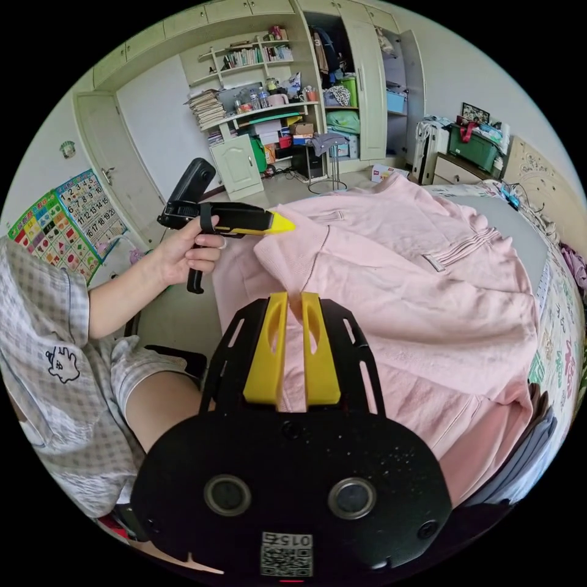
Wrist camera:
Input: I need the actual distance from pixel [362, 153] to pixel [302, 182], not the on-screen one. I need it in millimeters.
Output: Around 1471 mm, point to point.
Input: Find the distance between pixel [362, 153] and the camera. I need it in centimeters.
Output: Depth: 252.6 cm.
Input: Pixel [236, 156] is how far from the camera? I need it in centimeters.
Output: I'd estimate 214.8 cm.
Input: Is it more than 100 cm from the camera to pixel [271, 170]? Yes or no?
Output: Yes.
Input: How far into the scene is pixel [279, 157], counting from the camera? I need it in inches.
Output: Roughly 106.3 in from the viewpoint.
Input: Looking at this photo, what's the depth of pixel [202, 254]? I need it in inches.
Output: Estimated at 10.7 in.
